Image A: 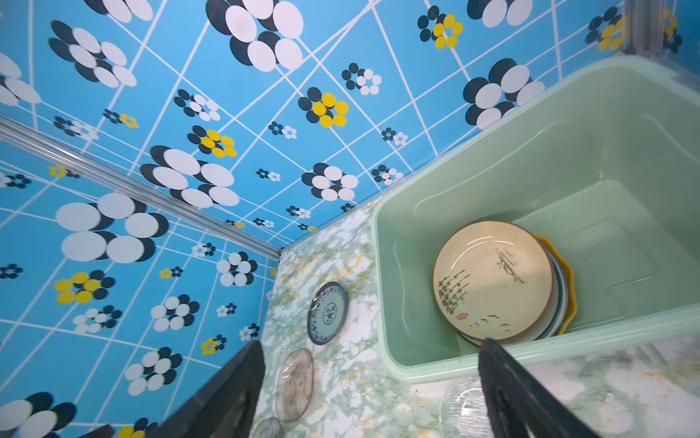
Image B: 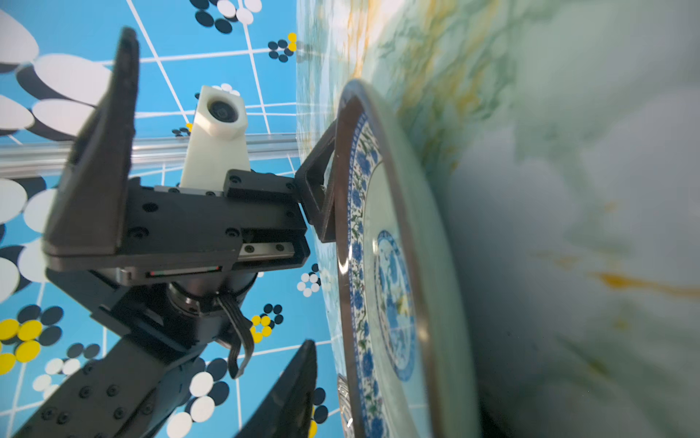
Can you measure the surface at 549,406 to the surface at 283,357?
52.4 cm

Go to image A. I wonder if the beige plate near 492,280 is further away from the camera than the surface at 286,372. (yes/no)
no

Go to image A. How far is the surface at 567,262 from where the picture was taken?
34.7 cm

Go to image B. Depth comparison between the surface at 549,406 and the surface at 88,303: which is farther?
the surface at 88,303

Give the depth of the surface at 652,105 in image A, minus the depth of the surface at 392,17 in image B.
15.1 cm

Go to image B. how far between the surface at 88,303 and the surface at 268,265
13.5 cm

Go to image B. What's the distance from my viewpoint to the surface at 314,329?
50.6 cm

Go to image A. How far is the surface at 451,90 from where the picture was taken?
55.1 cm

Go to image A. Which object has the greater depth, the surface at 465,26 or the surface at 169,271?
the surface at 169,271

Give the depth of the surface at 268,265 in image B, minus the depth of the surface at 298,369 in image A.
-48.1 cm

